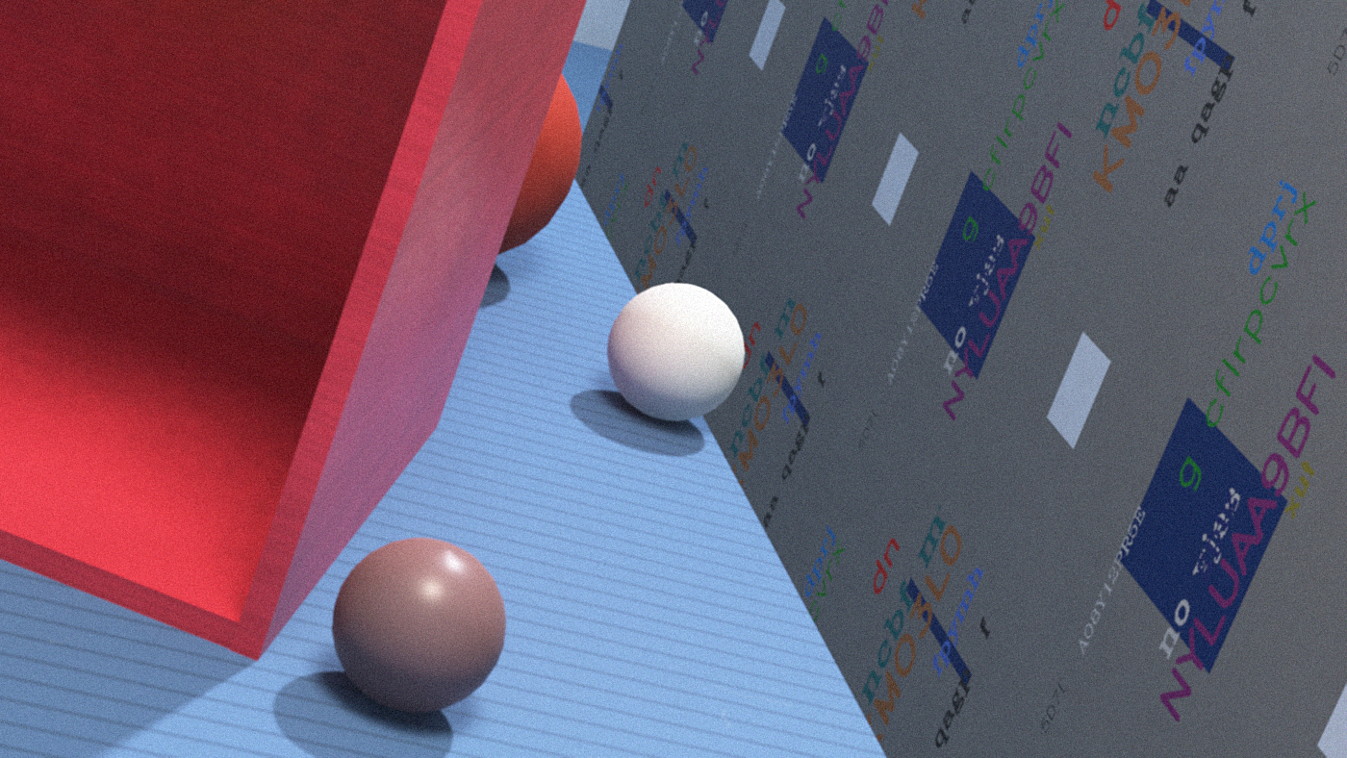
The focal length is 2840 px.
Could you work out the distance between the point at (367, 544) and the ball at pixel (419, 624)? Answer in m. Leave out the unit.
0.097
Could you work out the distance between the point at (580, 409) and the point at (565, 439)? Answer in m. Leave out the unit.
0.029
Could you work out the distance between the point at (1130, 247) and the point at (101, 426)? Answer in m. Leave out the unit.
0.694
Could you work out the distance between the point at (623, 164) and the point at (306, 271)? Answer in m. Leave out the unit.
1.327
What is the distance between the camera and the point at (623, 164)? Answer in m. Leave out the unit.
2.067
farther from camera: the ball at pixel (419, 624) than the point at (565, 439)? Return a boolean.
False
